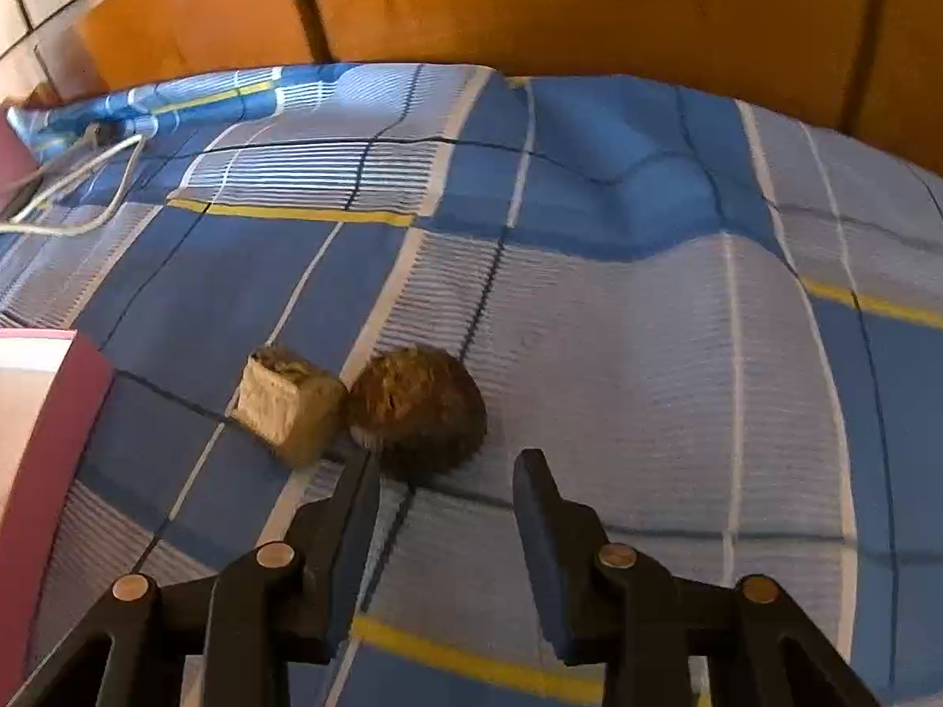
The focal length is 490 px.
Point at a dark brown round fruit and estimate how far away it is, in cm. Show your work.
Pixel: (417, 410)
Opposite edges: (376, 357), (455, 467)
Apparent size = √((455 − 376)² + (467 − 357)²) = 135 px
True size ≈ 4.1 cm
Depth = focal length × true size ÷ apparent size = 490 × 4.1 ÷ 135 = 14.9 cm
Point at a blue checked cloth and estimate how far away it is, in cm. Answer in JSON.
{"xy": [763, 341], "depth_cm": 13.1}
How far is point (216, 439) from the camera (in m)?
0.160
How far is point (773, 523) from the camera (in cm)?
10.2
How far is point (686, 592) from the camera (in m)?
0.066
